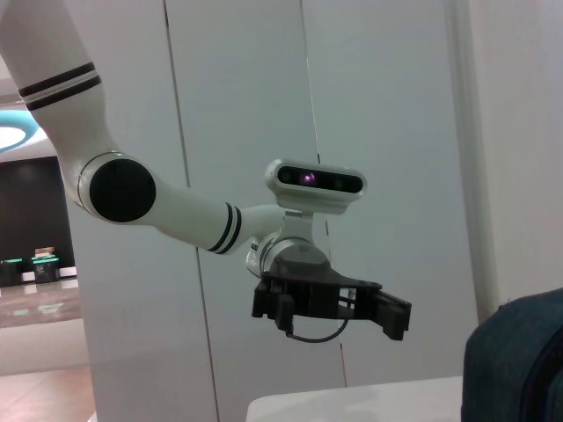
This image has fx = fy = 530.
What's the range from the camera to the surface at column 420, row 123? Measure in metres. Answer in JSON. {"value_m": 1.51}
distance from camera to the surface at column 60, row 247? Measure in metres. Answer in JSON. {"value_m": 4.24}
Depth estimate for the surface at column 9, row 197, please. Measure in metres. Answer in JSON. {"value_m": 4.22}
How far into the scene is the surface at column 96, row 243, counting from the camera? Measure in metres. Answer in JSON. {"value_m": 1.64}
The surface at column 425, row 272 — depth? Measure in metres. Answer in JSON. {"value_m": 1.56}
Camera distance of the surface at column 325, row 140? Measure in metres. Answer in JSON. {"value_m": 1.55}
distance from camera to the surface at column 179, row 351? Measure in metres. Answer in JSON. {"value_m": 1.64}
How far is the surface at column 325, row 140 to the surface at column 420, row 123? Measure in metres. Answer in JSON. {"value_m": 0.27}
